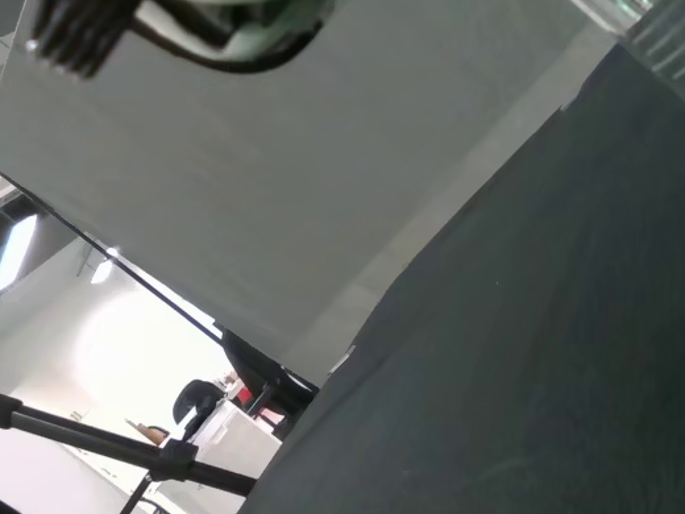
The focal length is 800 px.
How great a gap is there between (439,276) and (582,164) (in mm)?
206

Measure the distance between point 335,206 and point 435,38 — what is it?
52.1 centimetres

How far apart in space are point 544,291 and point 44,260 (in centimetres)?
832.8

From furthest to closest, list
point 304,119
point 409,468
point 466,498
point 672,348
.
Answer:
point 304,119
point 409,468
point 466,498
point 672,348

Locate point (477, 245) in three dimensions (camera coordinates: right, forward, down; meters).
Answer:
(0.098, 0.584, -0.008)

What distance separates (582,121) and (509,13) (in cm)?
113.9

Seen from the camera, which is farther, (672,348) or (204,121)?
(204,121)

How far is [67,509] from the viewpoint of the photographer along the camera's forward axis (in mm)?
2769

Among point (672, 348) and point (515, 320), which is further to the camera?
point (515, 320)

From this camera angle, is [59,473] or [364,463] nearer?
[364,463]

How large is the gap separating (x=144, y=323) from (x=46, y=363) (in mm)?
957

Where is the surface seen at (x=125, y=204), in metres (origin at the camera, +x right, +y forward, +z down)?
(-0.620, 2.331, -0.149)

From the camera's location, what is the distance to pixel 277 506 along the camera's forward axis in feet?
1.753

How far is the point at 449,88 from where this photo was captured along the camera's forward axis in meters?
1.764

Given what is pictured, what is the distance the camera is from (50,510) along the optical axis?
273.2cm

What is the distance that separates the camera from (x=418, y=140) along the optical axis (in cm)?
186.2

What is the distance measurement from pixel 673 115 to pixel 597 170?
6.1cm

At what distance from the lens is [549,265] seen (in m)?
0.359

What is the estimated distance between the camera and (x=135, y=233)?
2.384 m

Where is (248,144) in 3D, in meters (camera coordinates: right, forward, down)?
(-0.237, 2.048, -0.285)

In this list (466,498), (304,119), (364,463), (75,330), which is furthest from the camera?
(75,330)

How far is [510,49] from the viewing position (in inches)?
65.55

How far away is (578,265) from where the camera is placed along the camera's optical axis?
31.9 centimetres
